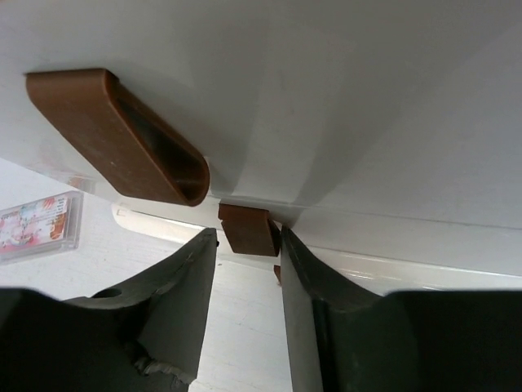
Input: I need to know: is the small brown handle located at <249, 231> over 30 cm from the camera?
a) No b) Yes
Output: a
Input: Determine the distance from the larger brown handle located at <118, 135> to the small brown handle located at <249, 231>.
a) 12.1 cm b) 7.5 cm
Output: b
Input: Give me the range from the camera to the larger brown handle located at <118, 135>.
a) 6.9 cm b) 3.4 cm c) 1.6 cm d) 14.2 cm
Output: a
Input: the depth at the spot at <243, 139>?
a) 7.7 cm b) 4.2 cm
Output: a
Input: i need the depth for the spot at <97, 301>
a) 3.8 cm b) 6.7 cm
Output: b
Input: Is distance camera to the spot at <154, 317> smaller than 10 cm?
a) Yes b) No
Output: a
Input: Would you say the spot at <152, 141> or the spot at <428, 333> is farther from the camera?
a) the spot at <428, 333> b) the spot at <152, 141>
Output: b
